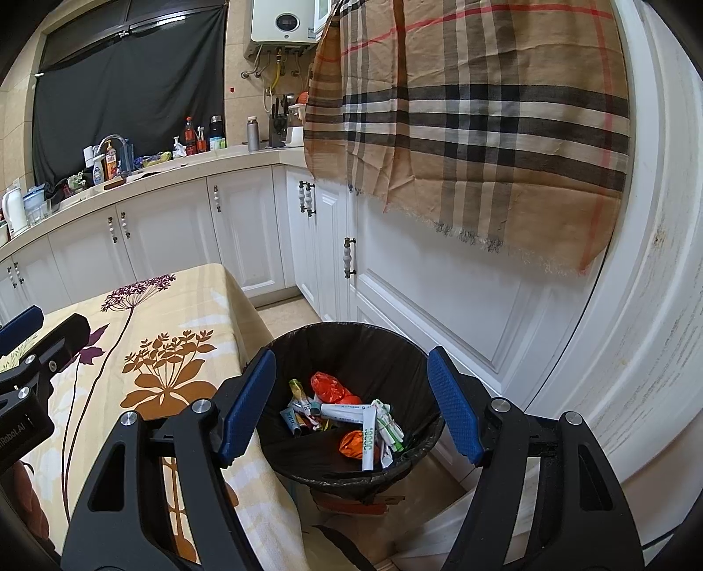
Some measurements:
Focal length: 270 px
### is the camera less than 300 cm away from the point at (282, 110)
Yes.

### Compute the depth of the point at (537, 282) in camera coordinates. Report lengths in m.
Roughly 0.296 m.

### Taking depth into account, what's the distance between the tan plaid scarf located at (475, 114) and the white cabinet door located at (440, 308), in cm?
Roughly 34.1 cm.

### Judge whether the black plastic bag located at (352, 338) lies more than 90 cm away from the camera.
No.

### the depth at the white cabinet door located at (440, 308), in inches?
Roughly 19.2 in.

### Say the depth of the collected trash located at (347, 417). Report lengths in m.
Roughly 0.371 m.

